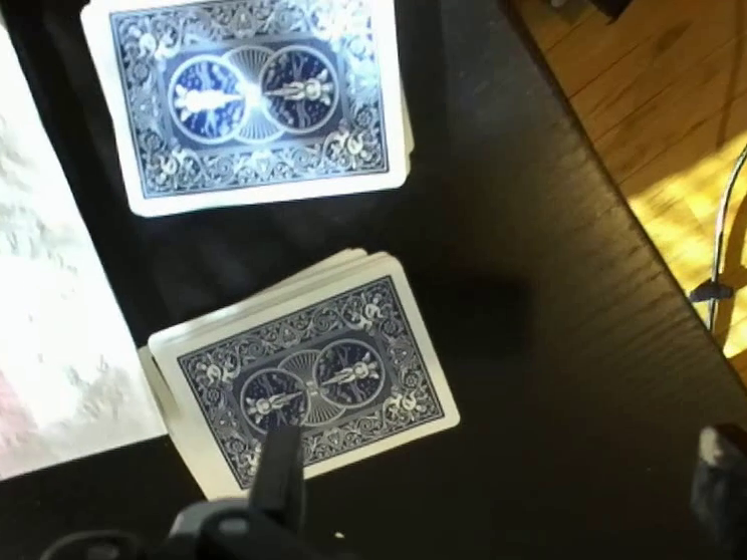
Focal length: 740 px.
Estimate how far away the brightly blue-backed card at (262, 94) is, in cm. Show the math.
Physical size ≈ 9.0 cm
Endpoints: (110, 109), (399, 81)
Size in pixels = sqrt((399 - 110)^2 + (109 - 81)^2) = 290 px
Depth = focal length * physical size / size in pixels = 740 * 9.0 / 290 = 23.0 cm
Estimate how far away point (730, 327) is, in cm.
99.0
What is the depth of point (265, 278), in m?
0.251
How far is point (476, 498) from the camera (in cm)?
27.2
